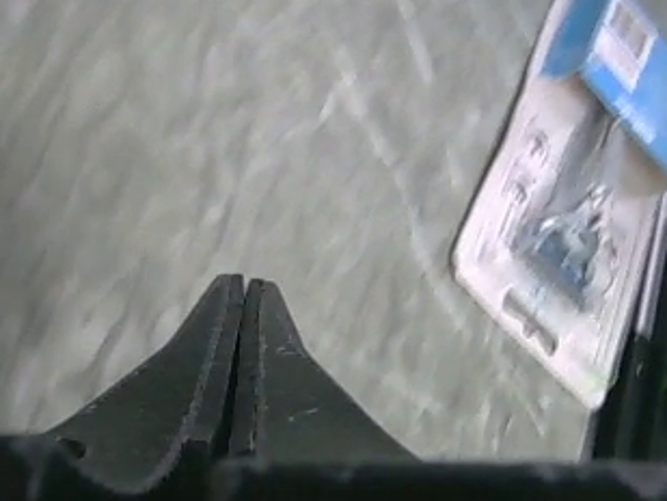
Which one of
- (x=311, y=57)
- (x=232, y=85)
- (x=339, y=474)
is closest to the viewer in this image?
(x=339, y=474)

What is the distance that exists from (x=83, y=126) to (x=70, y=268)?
0.141 feet

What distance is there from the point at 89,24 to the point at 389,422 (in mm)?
166

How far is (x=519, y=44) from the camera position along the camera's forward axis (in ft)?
1.279

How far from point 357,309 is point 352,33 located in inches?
4.22

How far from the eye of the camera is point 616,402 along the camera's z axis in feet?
1.266

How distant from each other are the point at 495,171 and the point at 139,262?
170 mm

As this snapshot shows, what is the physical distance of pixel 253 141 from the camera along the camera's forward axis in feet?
0.931

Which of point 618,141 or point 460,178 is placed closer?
point 460,178

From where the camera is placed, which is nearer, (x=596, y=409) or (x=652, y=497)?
(x=652, y=497)

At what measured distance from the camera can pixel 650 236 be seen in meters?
0.424

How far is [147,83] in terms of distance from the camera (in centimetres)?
26.2

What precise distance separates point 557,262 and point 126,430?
30.3 centimetres

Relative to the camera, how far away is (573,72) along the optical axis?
15.22 inches

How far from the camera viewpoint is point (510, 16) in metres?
0.391

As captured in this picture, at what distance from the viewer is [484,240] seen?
346 millimetres

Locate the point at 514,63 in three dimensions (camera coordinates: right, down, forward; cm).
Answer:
(8.2, -8.5, 38.6)

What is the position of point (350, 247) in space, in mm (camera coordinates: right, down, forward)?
(6, -1, 303)

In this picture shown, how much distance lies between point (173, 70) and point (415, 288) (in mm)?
120

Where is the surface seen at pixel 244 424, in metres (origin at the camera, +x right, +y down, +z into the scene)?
(-0.009, 0.017, 0.085)

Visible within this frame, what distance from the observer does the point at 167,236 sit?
0.842ft

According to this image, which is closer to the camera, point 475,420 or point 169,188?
point 169,188

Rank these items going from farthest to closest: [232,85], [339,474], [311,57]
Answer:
[311,57] > [232,85] > [339,474]
